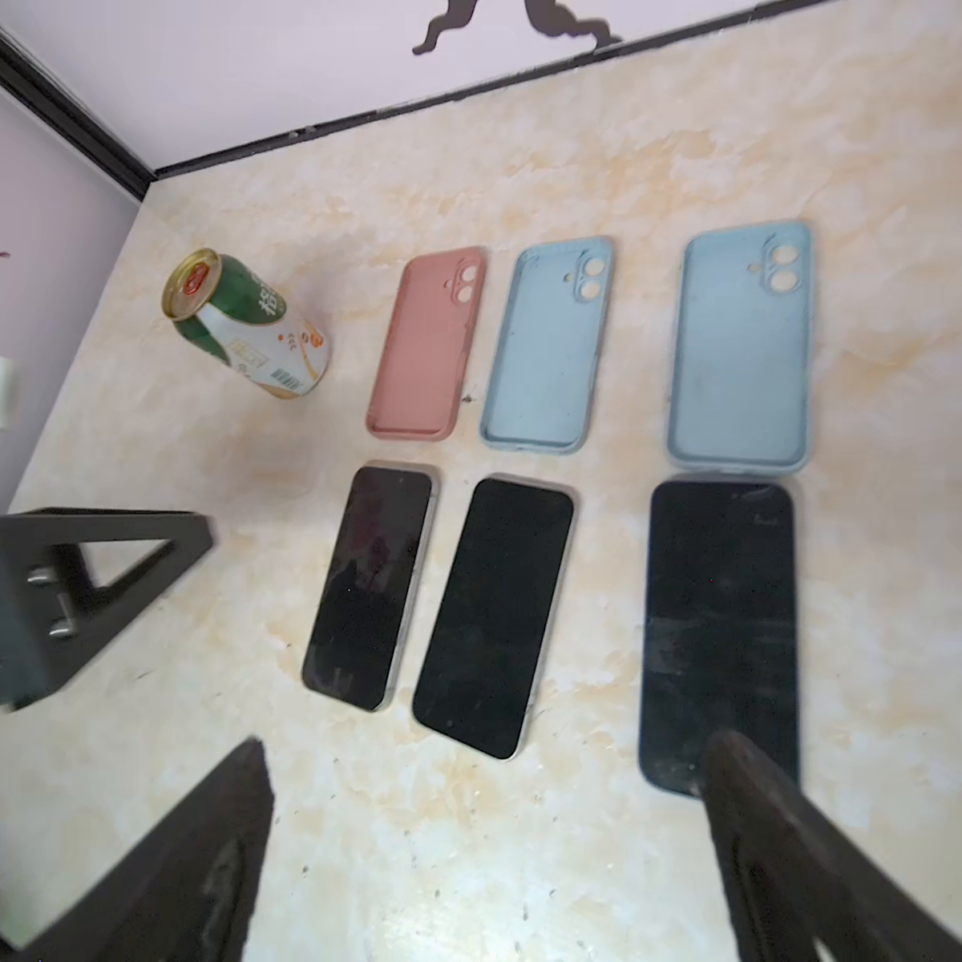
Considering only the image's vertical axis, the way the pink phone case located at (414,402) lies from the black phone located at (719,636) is up.
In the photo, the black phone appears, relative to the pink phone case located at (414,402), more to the right.
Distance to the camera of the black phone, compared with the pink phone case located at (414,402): closer.
